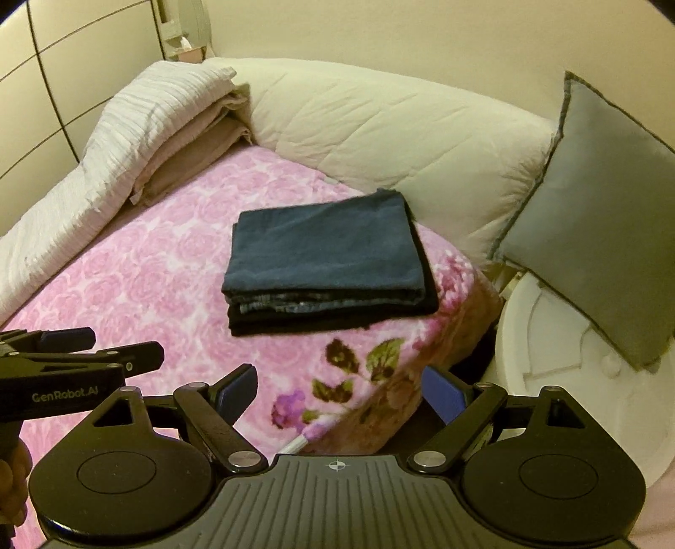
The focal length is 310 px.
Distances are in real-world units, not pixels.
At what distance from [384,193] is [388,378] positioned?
1.158 feet

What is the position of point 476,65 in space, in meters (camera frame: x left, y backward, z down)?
(-0.302, -0.473, -0.465)

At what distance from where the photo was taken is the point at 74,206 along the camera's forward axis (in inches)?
27.71

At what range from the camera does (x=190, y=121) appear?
0.778 m

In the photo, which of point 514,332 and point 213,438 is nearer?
point 213,438

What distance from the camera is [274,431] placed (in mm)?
409

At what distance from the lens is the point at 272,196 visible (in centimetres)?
74.6

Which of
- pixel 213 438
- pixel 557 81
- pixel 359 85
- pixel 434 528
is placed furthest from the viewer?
pixel 359 85

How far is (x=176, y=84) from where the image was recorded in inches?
27.88

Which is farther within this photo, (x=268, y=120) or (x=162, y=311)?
(x=268, y=120)

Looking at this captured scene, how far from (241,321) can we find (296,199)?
0.358 m

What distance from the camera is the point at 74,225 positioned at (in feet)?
2.240

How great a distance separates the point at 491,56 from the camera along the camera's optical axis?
43.6 cm

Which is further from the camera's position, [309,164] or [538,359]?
[309,164]

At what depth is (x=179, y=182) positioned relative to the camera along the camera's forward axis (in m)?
0.854

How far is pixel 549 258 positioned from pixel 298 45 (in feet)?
3.048

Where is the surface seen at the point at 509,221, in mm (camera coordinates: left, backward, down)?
(-334, -506, -131)

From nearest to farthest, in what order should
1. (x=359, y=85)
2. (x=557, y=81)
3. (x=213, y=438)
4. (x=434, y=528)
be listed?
(x=434, y=528), (x=213, y=438), (x=557, y=81), (x=359, y=85)

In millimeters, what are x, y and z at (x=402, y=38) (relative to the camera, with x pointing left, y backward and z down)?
(-172, -549, -595)

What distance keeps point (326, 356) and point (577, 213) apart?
1.542 ft

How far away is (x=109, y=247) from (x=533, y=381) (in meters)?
1.022

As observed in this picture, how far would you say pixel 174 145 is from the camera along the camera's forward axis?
78.4 cm

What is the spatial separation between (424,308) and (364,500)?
0.447 m
